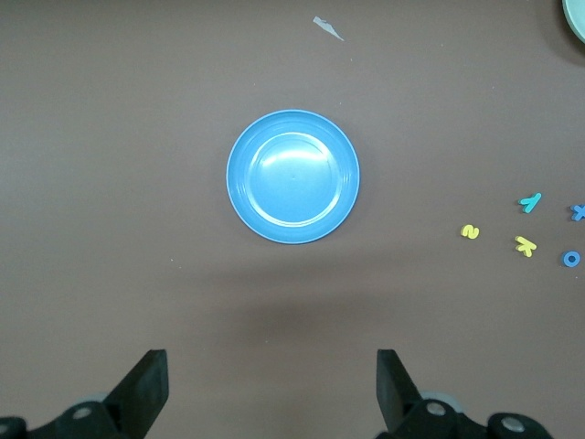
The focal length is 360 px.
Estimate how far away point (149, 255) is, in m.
0.565
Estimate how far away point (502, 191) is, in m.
0.544
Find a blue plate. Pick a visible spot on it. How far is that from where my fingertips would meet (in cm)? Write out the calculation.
Where the fingertips would meet: pixel (273, 357), depth ≈ 16.4 cm
Blue plate: pixel (293, 168), depth ≈ 54.0 cm
Ahead = object depth - fingertip depth = 54.0 - 16.4 = 37.6 cm
Right of the fingertips ≈ 0.8 cm
Down from the fingertips ≈ -14.5 cm
Straight-line distance = √(ahead² + right² + down²) = √(37.6² + 0.8² + (-14.5)²) = 40.3 cm
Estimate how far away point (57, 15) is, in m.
0.529
